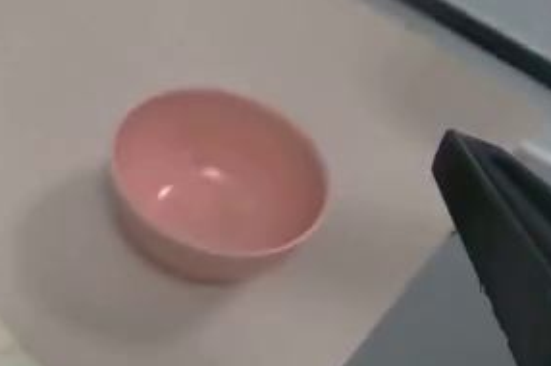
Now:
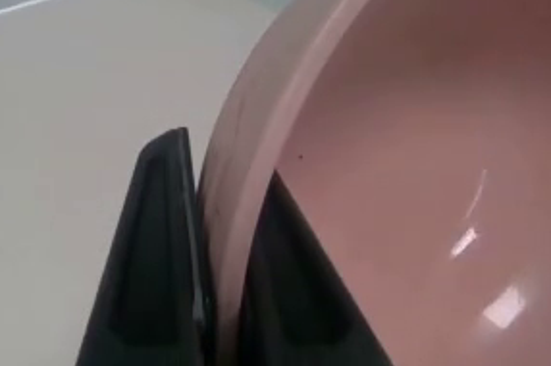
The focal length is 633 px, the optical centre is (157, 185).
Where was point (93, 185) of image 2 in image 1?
[87, 76]
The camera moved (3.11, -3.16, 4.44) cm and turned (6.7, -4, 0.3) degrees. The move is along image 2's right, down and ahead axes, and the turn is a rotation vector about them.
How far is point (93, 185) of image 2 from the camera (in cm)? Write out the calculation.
In image 1: (87, 76)
Lens distortion: small
Corrected for the turn = (87, 76) rotated by (-6.7, 4, -0.3) degrees = (132, 152)
Shift in x = 132 - 93 = 39 px
Pixels from centre = 132 - 157 = -25 px
Depth = (focal length · move right - pixels from centre · move ahead) / shift = (633 · 3.11 - (-25) · 4.44) / 39 = (1968.63 - (-111)) / 39 = 2079.63 / 39 = 53.3 cm
